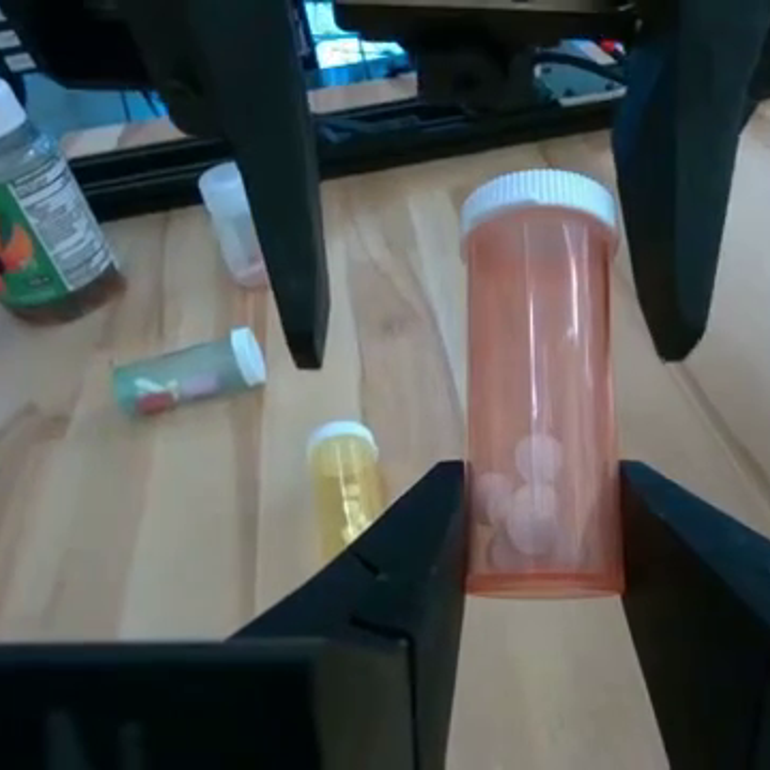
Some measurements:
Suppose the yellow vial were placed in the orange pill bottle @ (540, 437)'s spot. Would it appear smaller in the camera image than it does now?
no
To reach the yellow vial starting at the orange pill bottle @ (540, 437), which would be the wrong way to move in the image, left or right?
right
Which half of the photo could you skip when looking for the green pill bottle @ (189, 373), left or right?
right
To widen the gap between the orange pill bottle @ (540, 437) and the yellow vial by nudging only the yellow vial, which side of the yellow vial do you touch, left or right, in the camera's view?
right
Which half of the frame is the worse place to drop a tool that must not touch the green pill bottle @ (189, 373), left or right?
left
